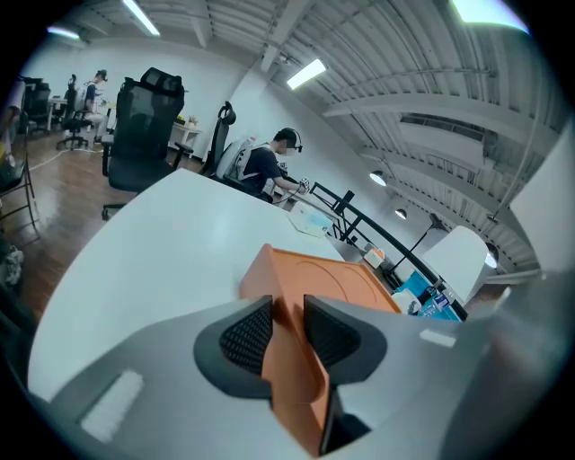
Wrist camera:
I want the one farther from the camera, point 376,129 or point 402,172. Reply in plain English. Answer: The farther one is point 402,172.
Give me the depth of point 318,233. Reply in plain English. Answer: Approximately 0.51 m.
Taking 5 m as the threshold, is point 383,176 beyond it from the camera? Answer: no
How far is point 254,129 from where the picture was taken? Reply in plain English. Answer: The depth is 2.88 m.
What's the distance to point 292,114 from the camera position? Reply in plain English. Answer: About 2.88 m from the camera.
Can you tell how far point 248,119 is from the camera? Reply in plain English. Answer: 2.71 m.
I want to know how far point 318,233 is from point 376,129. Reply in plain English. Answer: About 4.14 m.
